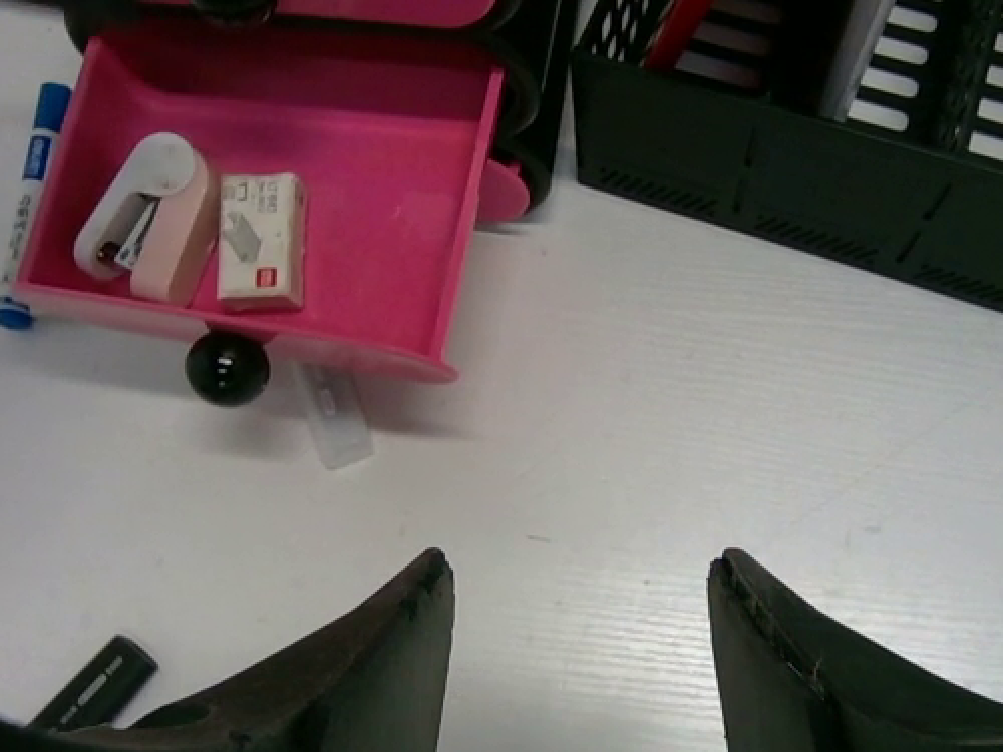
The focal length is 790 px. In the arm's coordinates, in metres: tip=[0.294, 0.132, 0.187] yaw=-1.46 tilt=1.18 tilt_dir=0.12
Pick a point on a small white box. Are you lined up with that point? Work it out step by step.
Small white box: pixel (263, 207)
Going straight down, the gripper lands at: (602, 652)
Offset right in the picture ≈ -0.130 m
Offset up in the picture ≈ 0.168 m
Picture right, in the arm's axes = (cos(yaw), sin(yaw)) = (cos(-1.46), sin(-1.46)) = (0.111, -0.994)
Picture up, in the arm's axes = (-sin(yaw), cos(yaw)) = (0.994, 0.111)
Move = offset right * picture right + offset up * picture up = -0.130 * (0.111, -0.994) + 0.168 * (0.994, 0.111) = (0.153, 0.148) m
New position = tip + move = (0.294, 0.132) + (0.153, 0.148) = (0.447, 0.280) m
Length of the move = sqrt(0.153^2 + 0.148^2) = 0.213 m
Lined up (within 0.02 m)? 0.213 >= 0.02, so no
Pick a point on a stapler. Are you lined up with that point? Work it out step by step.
Stapler: pixel (151, 227)
Going straight down, the gripper lands at: (602, 652)
Offset right in the picture ≈ -0.173 m
Offset up in the picture ≈ 0.158 m
Picture right, in the arm's axes = (cos(yaw), sin(yaw)) = (cos(-1.46), sin(-1.46)) = (0.111, -0.994)
Picture up, in the arm's axes = (-sin(yaw), cos(yaw)) = (0.994, 0.111)
Move = offset right * picture right + offset up * picture up = -0.173 * (0.111, -0.994) + 0.158 * (0.994, 0.111) = (0.138, 0.189) m
New position = tip + move = (0.294, 0.132) + (0.138, 0.189) = (0.432, 0.321) m
Length of the move = sqrt(0.138^2 + 0.189^2) = 0.234 m
Lined up (within 0.02 m)? 0.234 >= 0.02, so no
